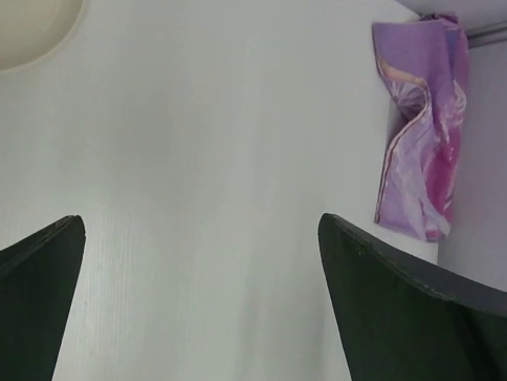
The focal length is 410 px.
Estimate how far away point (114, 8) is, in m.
0.411
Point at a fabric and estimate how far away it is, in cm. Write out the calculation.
Position in the image: (423, 55)
Opposite edges: (420, 20), (423, 239)
Span in the image = √((423 - 420)² + (239 - 20)²) = 219 px
True span ≈ 39.9 cm
Depth = focal length × true span / span in the image = 410 × 39.9 / 219 = 74.7 cm
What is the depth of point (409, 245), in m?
0.740
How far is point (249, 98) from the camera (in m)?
0.514
